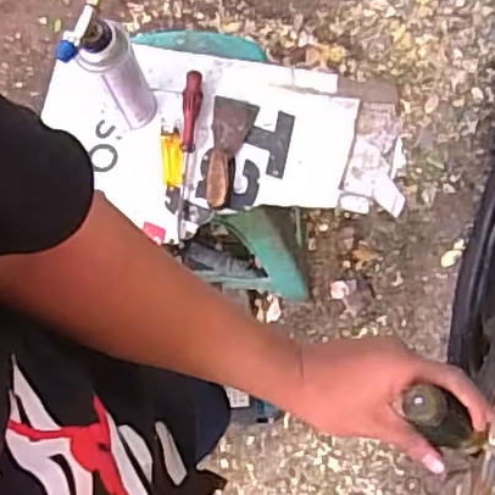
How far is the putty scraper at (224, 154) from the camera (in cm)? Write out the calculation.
Edges: (236, 99), (222, 209)
Real span across the line of sight ≈ 13.7 cm
Span in pixels = √((236 - 222)² + (209 - 99)²) = 111 px
Focal length ≈ 750 px
Depth = focal length × real span / span in pixels = 750 × 13.7 / 111 = 92.6 cm
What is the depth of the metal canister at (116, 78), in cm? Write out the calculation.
Edges: (88, 32), (155, 114)
Real span across the line of sight ≈ 12.5 cm
Span in pixels = √((155 - 88)² + (114 - 32)²) = 106 px
Depth = focal length × real span / span in pixels = 750 × 12.5 / 106 = 88.4 cm
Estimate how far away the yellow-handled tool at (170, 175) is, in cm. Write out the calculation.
Edges: (171, 127), (171, 212)
Real span across the line of sight ≈ 10.8 cm
Span in pixels = 212 - 127 = 85 px
Depth = focal length × real span / span in pixels = 750 × 10.8 / 85 = 95.3 cm
